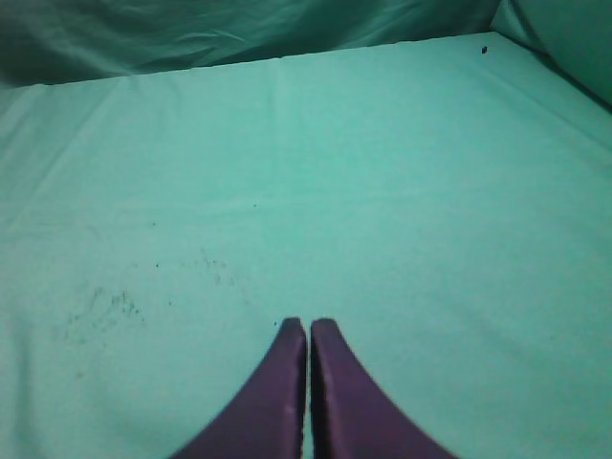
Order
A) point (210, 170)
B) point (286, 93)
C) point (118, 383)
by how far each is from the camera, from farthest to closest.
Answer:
point (286, 93), point (210, 170), point (118, 383)

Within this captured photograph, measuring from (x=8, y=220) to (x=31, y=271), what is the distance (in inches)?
3.52

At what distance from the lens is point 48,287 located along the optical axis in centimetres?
34.4

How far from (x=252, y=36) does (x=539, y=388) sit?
58.7cm

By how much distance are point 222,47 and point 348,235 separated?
1.490 feet

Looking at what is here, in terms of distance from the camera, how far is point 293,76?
23.55 inches

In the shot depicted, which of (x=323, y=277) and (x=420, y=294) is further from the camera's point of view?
(x=323, y=277)

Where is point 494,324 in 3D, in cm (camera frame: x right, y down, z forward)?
(10.7, 6.4, 27.0)

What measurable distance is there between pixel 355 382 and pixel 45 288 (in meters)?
0.327

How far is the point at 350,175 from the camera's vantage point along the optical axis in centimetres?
40.9

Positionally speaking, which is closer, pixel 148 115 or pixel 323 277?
pixel 323 277

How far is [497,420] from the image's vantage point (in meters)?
0.228

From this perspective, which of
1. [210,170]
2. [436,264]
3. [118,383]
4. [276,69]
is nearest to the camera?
[118,383]

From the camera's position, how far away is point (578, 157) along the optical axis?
1.268 feet

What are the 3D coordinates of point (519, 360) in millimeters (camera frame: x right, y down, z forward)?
(112, 79, 250)

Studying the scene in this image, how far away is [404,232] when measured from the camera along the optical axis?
13.44 inches

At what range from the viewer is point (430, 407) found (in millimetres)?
237

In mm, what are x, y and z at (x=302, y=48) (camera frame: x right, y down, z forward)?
(-8, -237, 679)

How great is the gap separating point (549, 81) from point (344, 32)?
0.939 ft

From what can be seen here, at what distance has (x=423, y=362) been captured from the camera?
25.7cm

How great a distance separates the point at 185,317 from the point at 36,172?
0.289 metres

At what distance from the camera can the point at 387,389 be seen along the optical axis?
247mm

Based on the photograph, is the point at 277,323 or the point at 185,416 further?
the point at 277,323
